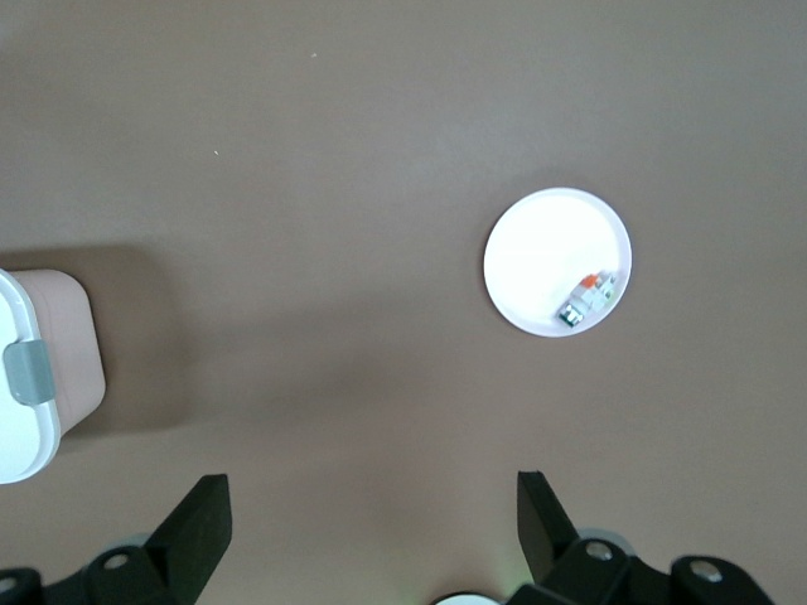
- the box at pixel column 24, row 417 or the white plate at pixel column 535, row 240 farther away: The white plate.
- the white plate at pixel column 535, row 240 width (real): 18.6 cm.
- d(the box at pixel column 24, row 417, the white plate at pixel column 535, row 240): 59.8 cm.
